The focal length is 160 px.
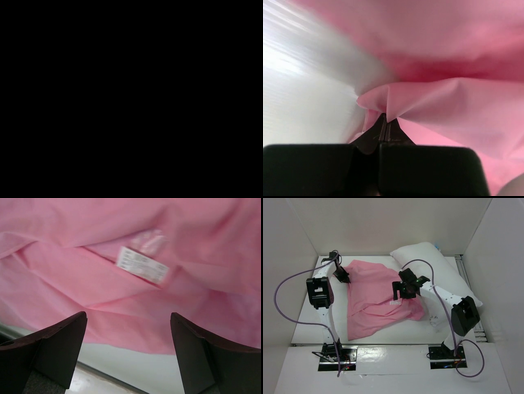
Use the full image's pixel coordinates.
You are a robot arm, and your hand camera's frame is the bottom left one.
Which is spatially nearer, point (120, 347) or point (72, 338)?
point (72, 338)

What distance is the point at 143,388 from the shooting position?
333 mm

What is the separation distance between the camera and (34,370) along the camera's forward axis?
2.87 inches

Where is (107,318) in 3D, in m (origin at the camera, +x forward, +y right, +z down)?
(0.276, -0.046, 0.041)

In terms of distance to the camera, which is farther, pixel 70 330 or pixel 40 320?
pixel 40 320

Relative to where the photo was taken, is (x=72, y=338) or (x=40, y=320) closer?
(x=72, y=338)

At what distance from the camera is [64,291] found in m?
0.28

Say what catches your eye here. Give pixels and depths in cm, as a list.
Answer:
- label (142, 265): 22.6 cm

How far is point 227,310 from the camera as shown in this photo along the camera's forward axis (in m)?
0.23

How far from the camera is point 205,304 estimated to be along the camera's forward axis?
0.23 meters

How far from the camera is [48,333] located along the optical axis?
0.09m

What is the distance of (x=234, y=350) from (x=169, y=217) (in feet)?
0.59

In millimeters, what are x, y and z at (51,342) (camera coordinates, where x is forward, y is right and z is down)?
(87, -45, 26)

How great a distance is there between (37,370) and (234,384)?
84 mm

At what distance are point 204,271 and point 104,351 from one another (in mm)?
239

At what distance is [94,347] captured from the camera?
324 millimetres

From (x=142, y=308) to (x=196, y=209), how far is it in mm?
150

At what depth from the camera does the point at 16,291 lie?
12.47 inches
